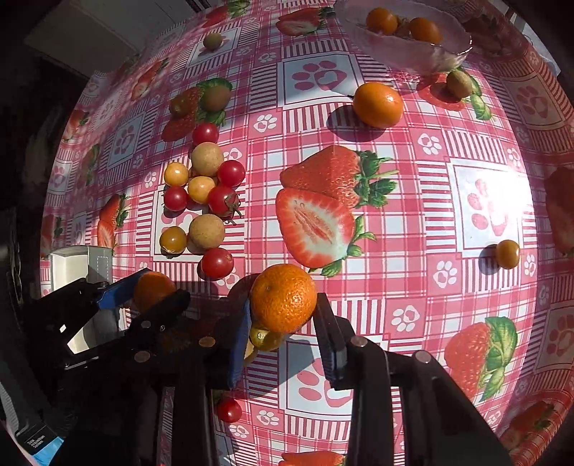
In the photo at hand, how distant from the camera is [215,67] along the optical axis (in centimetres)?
18.8

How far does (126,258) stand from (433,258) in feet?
0.927

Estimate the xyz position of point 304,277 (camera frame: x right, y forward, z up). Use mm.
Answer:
(12, 111, -17)

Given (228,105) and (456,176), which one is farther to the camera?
(228,105)

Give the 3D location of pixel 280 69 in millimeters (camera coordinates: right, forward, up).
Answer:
(-2, 164, 169)

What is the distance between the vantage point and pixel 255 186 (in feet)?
0.527

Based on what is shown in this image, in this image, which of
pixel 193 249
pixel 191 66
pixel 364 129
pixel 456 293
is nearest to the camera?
pixel 456 293

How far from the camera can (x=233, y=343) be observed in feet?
0.241

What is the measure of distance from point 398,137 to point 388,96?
0.035m

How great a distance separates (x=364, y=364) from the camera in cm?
6.1

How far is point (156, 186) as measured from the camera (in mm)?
192

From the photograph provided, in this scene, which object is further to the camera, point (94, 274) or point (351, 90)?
point (94, 274)

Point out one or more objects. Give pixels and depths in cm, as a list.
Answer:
- tablecloth (413, 222): 12.8 cm

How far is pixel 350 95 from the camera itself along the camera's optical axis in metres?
0.144

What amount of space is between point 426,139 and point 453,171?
0.104 feet

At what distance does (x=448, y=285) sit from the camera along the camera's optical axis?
0.387 ft

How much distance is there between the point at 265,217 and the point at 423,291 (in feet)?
0.401

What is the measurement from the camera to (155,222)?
0.188 m
